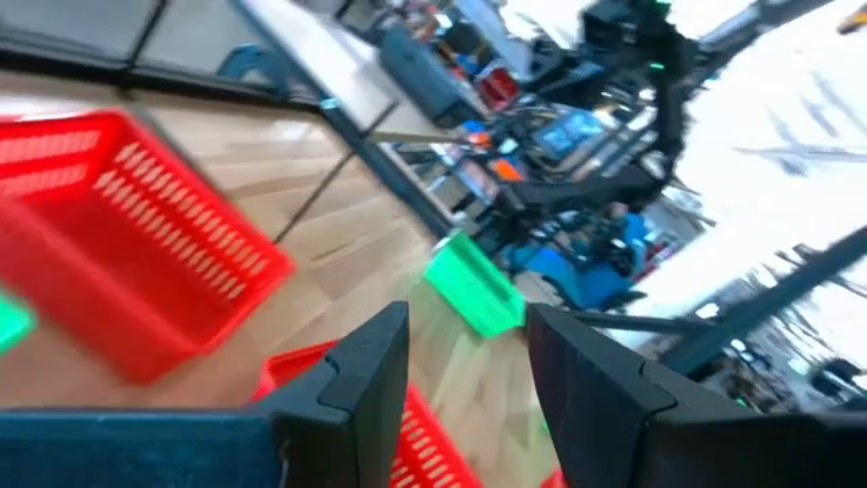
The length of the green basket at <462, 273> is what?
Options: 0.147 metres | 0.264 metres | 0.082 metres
0.147 metres
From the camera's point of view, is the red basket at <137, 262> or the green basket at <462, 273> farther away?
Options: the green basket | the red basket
the green basket
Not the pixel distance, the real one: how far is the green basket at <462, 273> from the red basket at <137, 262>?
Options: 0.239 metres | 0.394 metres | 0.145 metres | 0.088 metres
0.394 metres
